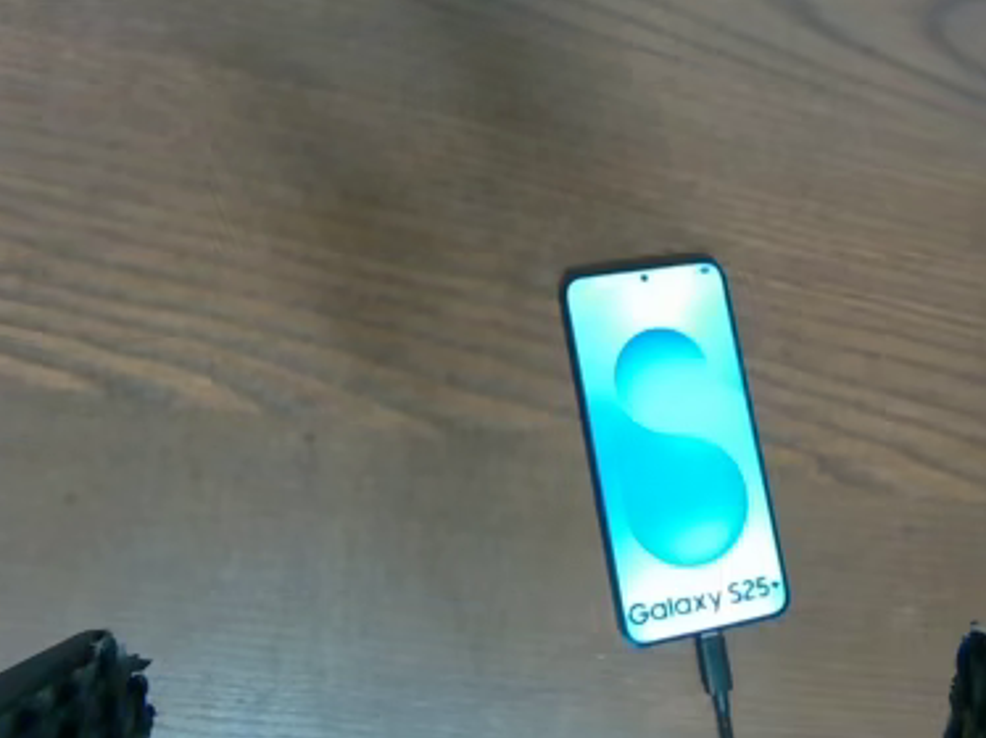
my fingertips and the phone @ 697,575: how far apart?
272 millimeters
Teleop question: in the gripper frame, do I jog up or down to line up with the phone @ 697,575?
down
